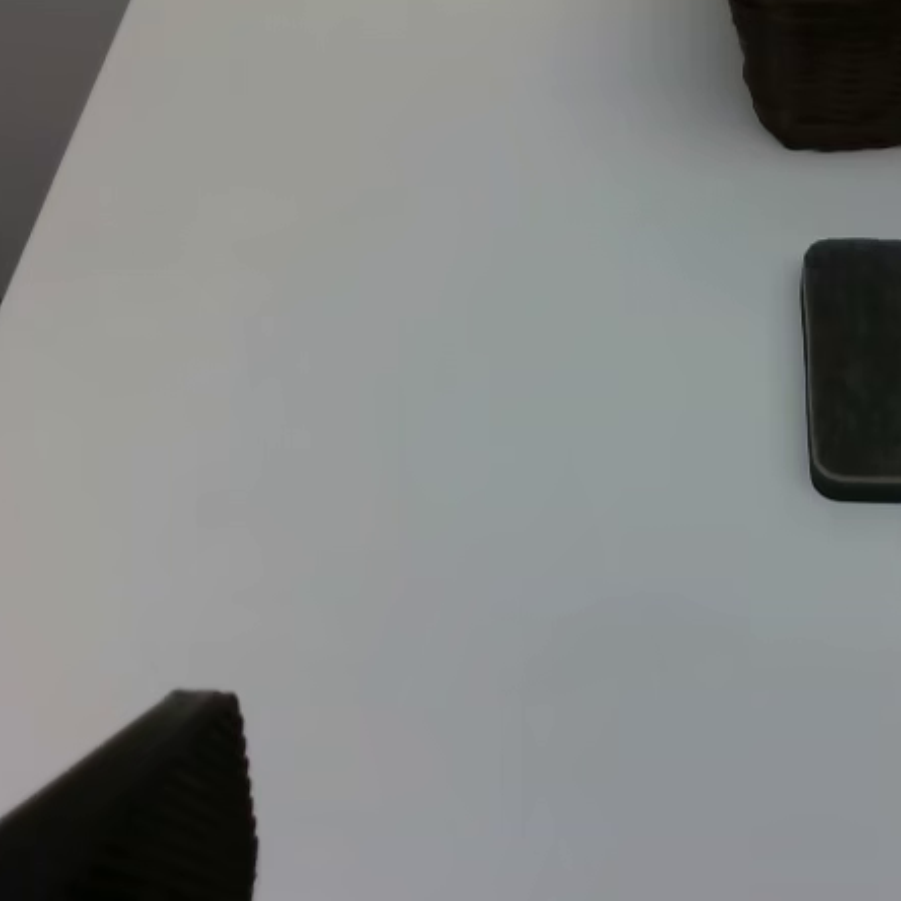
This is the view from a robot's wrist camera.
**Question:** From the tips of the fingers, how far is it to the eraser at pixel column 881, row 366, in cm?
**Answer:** 33.1 cm

